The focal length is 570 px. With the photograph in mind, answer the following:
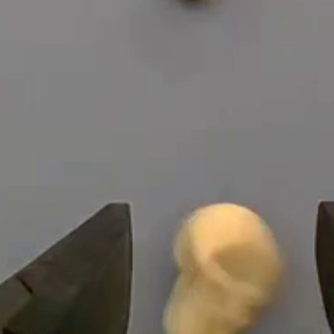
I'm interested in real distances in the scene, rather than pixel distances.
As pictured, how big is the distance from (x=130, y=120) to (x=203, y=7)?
0.121ft

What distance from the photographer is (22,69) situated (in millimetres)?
145

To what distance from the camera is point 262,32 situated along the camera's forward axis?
149mm

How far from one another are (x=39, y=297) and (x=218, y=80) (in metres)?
0.091

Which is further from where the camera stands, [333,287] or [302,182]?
[302,182]

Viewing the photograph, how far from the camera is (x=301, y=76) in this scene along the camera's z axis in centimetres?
14.7

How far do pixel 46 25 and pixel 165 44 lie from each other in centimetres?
3.1

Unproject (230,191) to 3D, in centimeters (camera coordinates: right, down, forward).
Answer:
(1.5, 0.6, 13.9)

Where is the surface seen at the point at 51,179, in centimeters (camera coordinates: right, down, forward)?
(-2.8, 0.3, 13.9)

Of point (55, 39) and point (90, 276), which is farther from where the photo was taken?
point (55, 39)

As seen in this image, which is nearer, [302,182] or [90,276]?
[90,276]

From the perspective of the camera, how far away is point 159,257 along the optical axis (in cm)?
13.5

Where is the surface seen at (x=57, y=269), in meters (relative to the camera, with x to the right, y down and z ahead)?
(-0.014, 0.013, 0.075)

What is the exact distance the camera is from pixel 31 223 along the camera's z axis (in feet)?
0.447

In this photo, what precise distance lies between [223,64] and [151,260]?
0.053m

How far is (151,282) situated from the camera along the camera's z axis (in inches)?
5.28

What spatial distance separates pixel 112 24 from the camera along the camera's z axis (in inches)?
5.84

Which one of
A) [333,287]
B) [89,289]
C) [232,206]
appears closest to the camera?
[89,289]

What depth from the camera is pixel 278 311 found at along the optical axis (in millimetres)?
133

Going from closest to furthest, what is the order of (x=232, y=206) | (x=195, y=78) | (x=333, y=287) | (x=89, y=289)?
1. (x=89, y=289)
2. (x=333, y=287)
3. (x=232, y=206)
4. (x=195, y=78)

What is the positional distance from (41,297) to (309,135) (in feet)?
0.306

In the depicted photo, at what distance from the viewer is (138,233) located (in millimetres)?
136

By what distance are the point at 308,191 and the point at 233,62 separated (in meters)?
0.038
